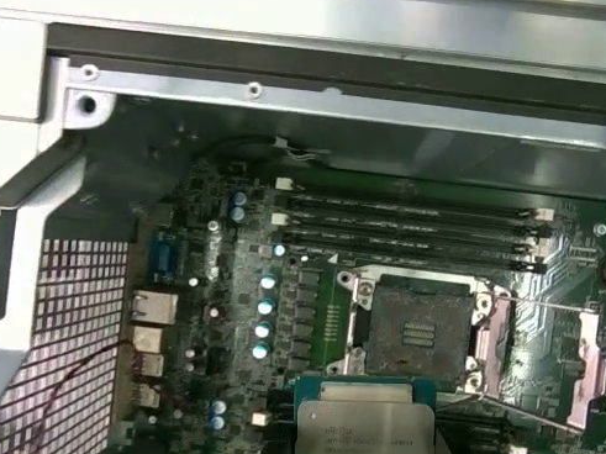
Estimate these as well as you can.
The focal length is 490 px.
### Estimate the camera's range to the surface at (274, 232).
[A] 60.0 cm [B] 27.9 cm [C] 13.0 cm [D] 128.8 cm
[B] 27.9 cm

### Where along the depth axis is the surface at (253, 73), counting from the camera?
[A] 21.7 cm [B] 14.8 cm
[B] 14.8 cm

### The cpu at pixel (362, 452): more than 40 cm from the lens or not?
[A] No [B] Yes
[A] No

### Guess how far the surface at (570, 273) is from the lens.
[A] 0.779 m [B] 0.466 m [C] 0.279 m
[C] 0.279 m

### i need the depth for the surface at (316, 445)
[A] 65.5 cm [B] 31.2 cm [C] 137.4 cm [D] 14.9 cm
[D] 14.9 cm

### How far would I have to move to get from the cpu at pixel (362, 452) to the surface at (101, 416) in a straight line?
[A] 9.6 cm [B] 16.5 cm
[B] 16.5 cm

